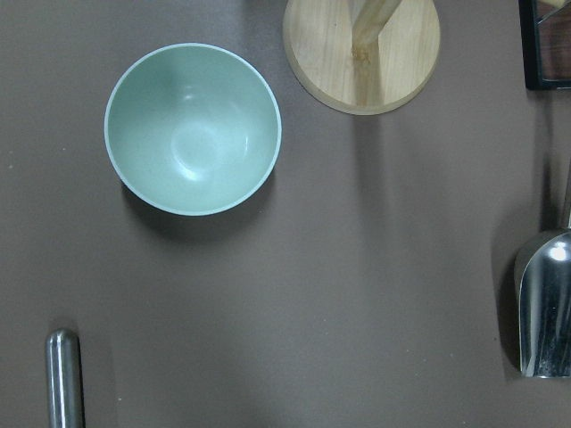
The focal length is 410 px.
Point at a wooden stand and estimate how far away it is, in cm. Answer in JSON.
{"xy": [361, 55], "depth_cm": 37.8}
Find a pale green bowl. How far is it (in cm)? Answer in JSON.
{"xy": [193, 122], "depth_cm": 36.2}
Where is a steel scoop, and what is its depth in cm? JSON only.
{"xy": [544, 259], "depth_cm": 35.4}
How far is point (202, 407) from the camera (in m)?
0.363
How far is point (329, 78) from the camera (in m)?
0.374
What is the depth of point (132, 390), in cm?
35.8
